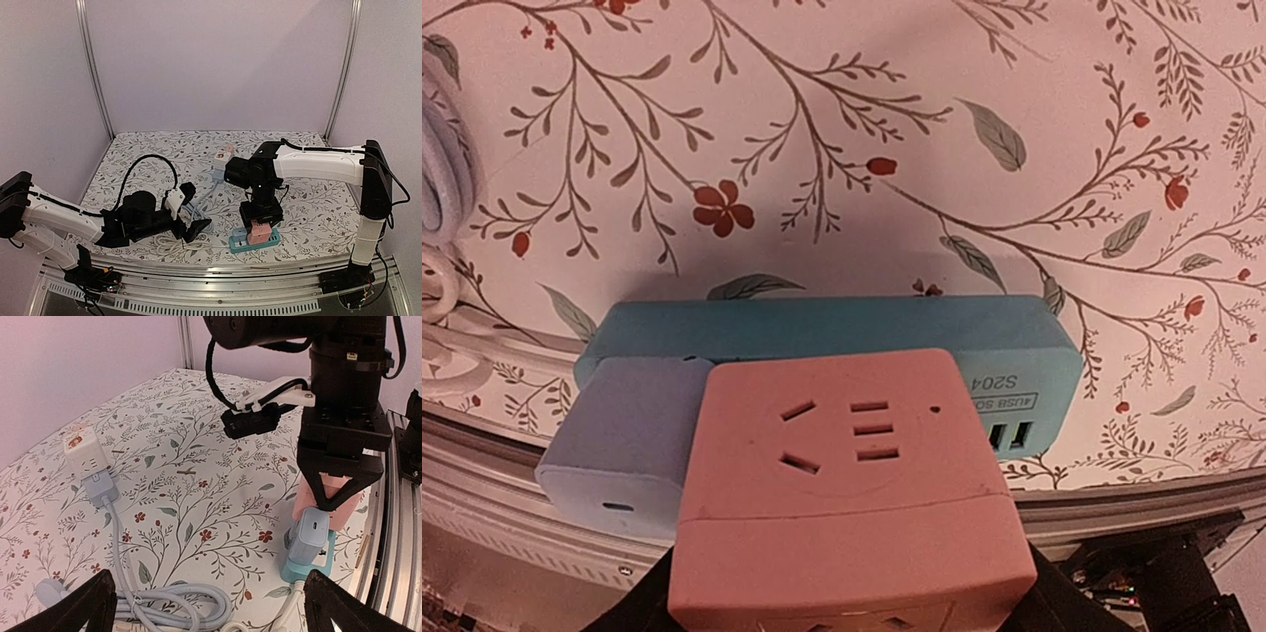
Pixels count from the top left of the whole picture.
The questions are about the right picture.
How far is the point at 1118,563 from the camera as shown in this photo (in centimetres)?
26.6

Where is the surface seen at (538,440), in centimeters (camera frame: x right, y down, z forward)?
(-15.2, 6.3, 18.0)

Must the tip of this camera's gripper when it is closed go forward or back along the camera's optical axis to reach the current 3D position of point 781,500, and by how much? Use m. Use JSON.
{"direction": "back", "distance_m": 0.024}

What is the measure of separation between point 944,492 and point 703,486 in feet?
0.14

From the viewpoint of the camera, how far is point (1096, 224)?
13.2 cm

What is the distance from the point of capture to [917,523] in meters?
0.07

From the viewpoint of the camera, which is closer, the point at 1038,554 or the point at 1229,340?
the point at 1038,554

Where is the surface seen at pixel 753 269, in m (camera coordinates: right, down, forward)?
(-0.029, -0.014, 0.138)

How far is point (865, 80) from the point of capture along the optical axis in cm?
11.0

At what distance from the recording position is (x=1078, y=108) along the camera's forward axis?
0.11 meters

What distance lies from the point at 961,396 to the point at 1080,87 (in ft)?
0.32

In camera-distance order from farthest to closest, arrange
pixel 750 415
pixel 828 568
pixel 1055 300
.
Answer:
1. pixel 1055 300
2. pixel 750 415
3. pixel 828 568

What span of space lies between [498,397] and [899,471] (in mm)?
198

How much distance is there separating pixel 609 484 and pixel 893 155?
111 millimetres

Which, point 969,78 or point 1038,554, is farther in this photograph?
point 969,78

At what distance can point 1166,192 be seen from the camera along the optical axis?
12.6 centimetres

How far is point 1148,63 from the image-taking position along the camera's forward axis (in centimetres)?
10.3

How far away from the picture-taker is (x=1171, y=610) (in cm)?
21.1

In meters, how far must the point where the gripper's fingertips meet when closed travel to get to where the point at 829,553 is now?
0.04

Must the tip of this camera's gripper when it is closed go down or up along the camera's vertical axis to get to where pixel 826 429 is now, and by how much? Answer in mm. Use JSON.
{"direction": "up", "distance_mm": 30}

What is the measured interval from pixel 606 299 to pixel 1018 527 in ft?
0.47

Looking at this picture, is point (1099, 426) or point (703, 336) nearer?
point (703, 336)

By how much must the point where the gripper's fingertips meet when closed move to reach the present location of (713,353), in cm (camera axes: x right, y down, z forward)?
(-3.6, -4.2, 2.3)

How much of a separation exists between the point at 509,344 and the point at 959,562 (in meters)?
0.18

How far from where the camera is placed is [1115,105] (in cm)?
11.2

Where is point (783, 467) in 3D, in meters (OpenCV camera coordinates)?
(-0.011, 0.027, 0.076)

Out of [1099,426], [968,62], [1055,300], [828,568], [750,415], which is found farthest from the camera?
[1099,426]
